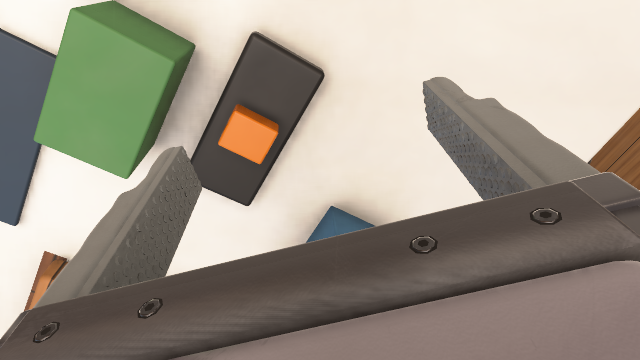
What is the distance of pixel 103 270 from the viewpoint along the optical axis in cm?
10.9

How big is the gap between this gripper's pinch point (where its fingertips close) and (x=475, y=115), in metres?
0.08

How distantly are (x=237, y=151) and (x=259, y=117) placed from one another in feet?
0.10

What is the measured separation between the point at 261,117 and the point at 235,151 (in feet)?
0.10

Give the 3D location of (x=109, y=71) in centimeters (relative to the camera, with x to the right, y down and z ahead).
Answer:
(-12.3, -6.4, 23.4)

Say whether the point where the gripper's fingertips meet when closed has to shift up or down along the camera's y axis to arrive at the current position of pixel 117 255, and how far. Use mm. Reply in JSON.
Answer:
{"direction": "down", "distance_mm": 42}

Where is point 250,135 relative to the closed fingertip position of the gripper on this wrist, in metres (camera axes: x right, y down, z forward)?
(-0.044, -0.012, 0.103)

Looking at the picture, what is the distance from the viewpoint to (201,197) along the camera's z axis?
1.136 ft

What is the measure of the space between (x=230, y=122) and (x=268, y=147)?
3.2 centimetres

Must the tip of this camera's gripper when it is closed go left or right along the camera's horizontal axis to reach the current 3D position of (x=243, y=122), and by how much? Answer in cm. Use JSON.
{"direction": "left", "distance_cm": 4.8}

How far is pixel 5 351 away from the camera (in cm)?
7.3

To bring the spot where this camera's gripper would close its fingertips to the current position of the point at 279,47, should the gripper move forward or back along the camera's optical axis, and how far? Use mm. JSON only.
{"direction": "forward", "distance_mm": 94}

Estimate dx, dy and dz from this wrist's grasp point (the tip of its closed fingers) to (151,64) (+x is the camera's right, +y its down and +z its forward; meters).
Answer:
(-0.092, -0.048, 0.049)

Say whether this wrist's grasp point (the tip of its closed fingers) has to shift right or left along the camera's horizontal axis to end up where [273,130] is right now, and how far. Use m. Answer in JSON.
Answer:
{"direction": "left", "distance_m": 0.027}

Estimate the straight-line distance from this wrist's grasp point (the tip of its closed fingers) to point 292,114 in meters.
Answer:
0.12

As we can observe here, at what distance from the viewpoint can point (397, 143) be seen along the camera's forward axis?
33.4 cm

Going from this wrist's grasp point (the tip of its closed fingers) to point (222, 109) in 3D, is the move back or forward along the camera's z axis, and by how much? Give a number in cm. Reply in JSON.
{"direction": "forward", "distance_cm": 11.1}

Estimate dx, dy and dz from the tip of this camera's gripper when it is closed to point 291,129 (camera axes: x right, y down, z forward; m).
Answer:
(-0.016, -0.019, 0.122)

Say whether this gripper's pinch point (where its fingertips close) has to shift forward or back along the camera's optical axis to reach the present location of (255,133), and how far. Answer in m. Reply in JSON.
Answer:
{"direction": "forward", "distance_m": 0.102}

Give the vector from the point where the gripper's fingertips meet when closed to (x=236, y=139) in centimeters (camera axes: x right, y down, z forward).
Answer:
(-5.4, -1.0, 10.3)
